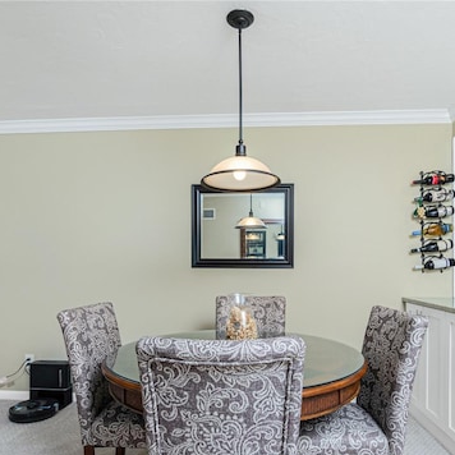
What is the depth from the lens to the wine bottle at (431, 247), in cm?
285.7
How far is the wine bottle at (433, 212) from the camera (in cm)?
284.4
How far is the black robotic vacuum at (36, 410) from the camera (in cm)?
269.9
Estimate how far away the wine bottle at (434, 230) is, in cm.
283.6
